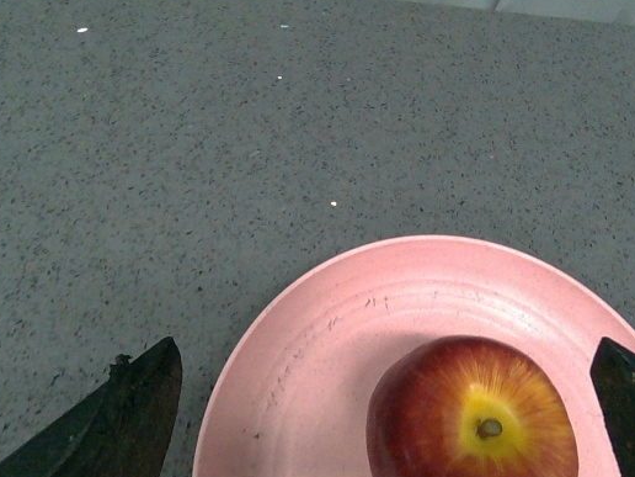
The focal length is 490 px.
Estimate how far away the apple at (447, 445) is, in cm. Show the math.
Real span ≈ 7.2 cm
Opposite edges: (367, 445), (576, 445)
Span in the image = 576 − 367 = 209 px
Distance from the camera = focal length × real span / span in the image = 490 × 7.2 / 209 = 16.9 cm
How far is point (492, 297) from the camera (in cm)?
25.7
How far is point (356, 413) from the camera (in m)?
0.229
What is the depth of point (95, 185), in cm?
28.1
